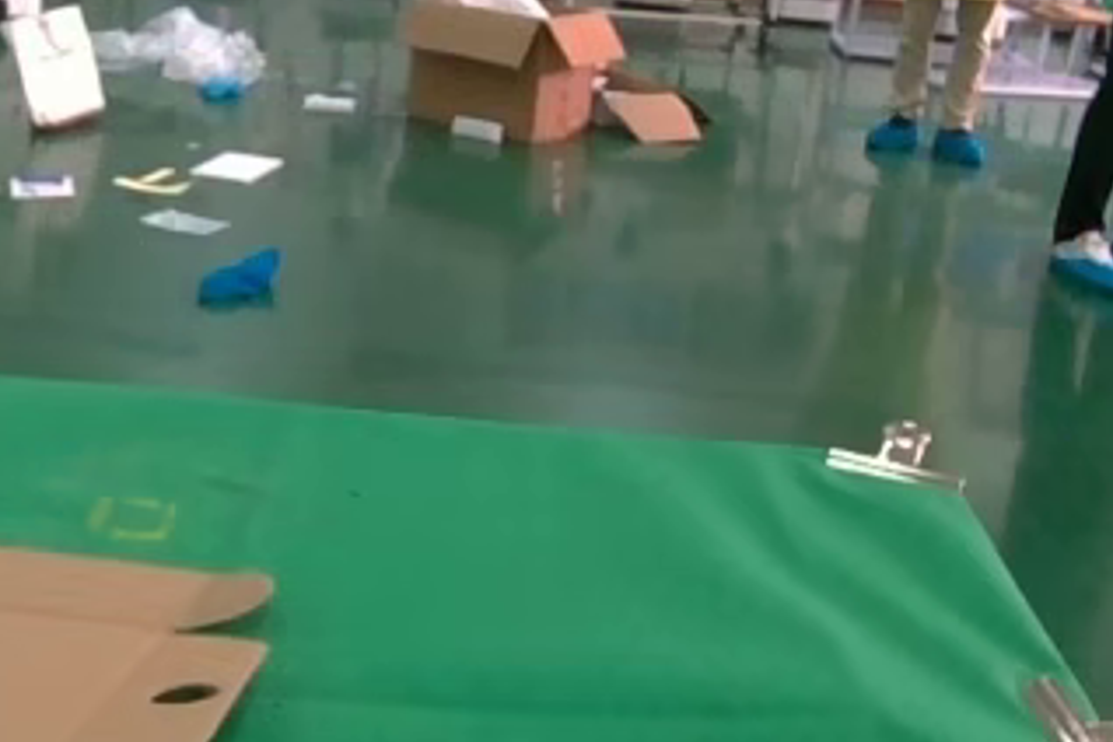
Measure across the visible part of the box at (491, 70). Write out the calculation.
True size ~ 62.1 cm
Opposite edges: (411, 63), (596, 80)
Apparent size = sqrt((596 - 411)**2 + (80 - 63)**2) = 186 px
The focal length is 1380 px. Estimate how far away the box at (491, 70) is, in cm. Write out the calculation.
Depth = focal length * true size / apparent size = 1380 * 62.1 / 186 = 460.7 cm
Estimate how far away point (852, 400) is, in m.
2.813
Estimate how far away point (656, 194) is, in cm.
414.3
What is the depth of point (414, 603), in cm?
63.0
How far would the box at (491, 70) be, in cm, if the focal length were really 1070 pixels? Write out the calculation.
Depth = focal length * true size / apparent size = 1070 * 62.1 / 186 = 357.2 cm
